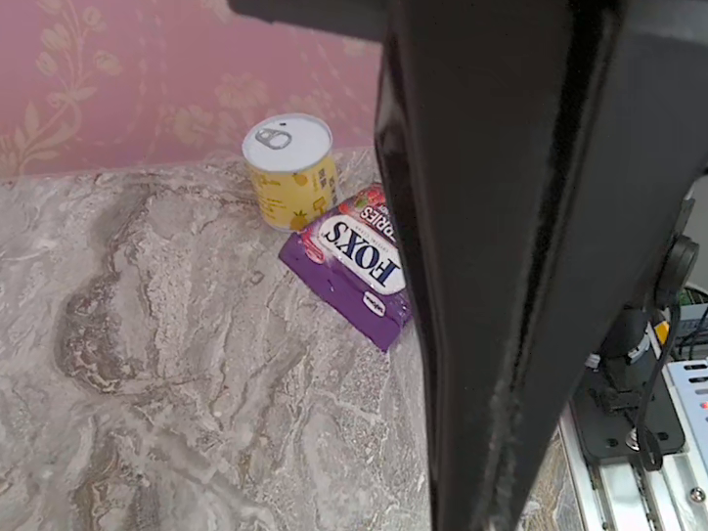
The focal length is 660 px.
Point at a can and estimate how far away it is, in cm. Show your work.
Pixel: (288, 168)
Endpoints: (253, 182), (332, 160)
Size in pixels = √((332 - 253)² + (182 - 160)²) = 82 px
Real size ≈ 6.7 cm
Depth = focal length · real size / size in pixels = 660 · 6.7 / 82 = 53.9 cm
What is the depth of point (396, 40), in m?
0.08
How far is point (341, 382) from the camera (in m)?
0.49
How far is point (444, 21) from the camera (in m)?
0.08
